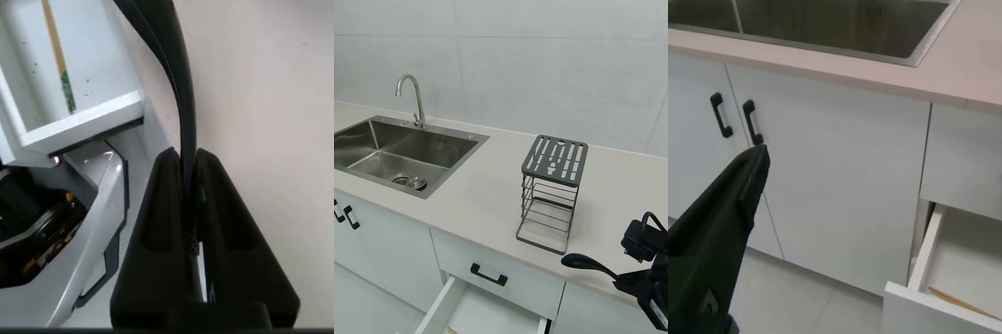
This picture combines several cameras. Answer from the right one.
What's the camera's distance to point (789, 221)?
(1) 152cm
(2) 88cm
(3) 52cm
(4) 30cm
Answer: 2
From where this photo was taken, how far away is the drawer at (928, 255)?
(1) 90cm
(2) 59cm
Answer: 2
Camera-to-point (949, 97) range?
(1) 27cm
(2) 47cm
(3) 15cm
Answer: 2
Work out how far point (829, 177) is from the camera's viewpoint.
(1) 45cm
(2) 71cm
Answer: 2
